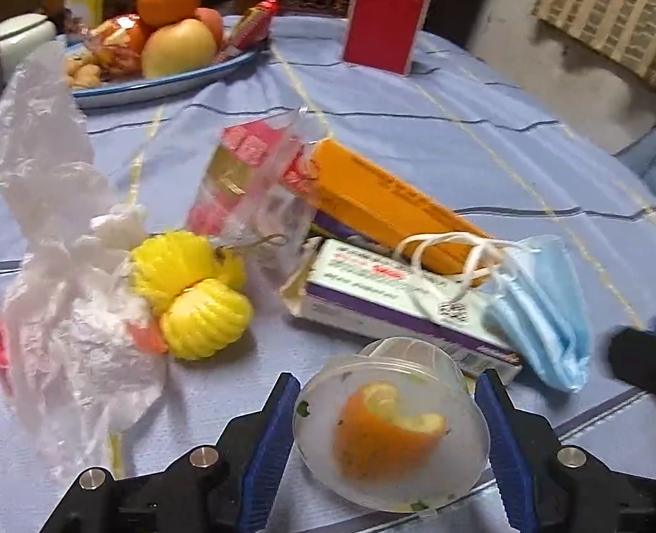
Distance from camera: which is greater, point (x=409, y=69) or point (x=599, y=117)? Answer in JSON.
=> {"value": "point (x=599, y=117)"}
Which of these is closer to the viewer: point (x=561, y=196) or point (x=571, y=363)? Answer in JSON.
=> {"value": "point (x=571, y=363)"}
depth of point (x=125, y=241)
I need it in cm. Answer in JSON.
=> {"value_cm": 15.1}
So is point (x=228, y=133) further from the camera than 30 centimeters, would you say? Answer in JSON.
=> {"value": false}
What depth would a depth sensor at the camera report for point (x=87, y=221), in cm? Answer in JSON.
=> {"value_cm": 13.8}
